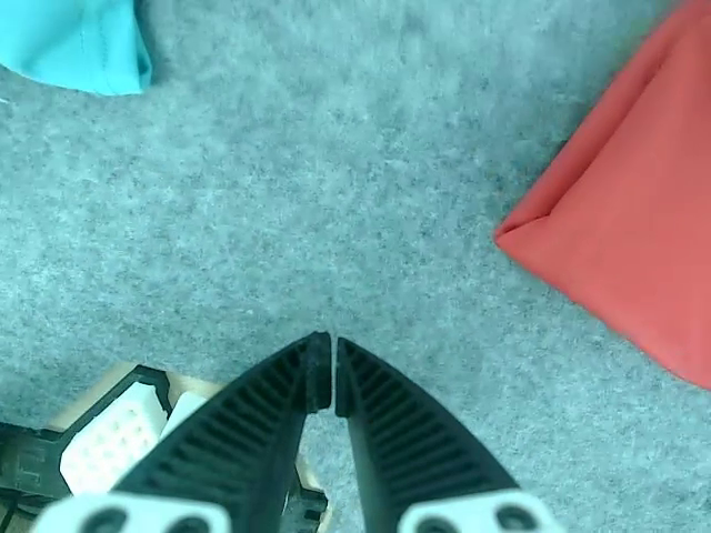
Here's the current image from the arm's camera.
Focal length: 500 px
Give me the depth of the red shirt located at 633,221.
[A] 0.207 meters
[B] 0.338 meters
[A]
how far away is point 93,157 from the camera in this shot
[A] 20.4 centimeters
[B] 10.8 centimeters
[A]
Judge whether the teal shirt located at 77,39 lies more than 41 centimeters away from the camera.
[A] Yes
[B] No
[B]
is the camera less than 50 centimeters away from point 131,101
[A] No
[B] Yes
[B]
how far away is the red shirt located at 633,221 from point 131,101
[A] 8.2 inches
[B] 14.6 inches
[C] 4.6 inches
[A]
